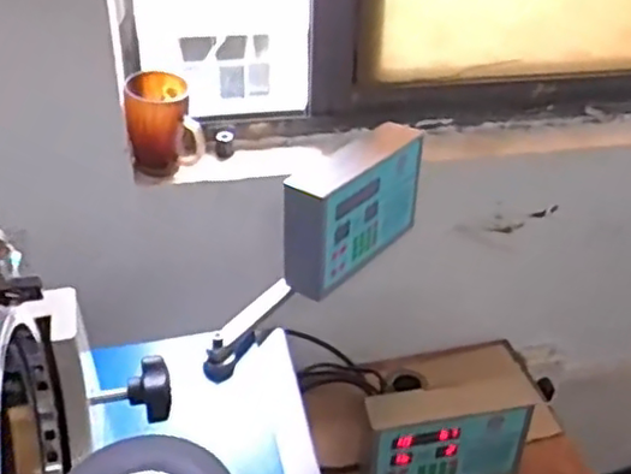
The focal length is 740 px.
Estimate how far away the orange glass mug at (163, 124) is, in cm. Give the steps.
Opposite edges: (162, 70), (162, 177)
True span ≈ 13.9 cm
Span in pixels = 177 − 70 = 107 px
Distance = focal length × true span ÷ span in pixels = 740 × 13.9 ÷ 107 = 96.1 cm
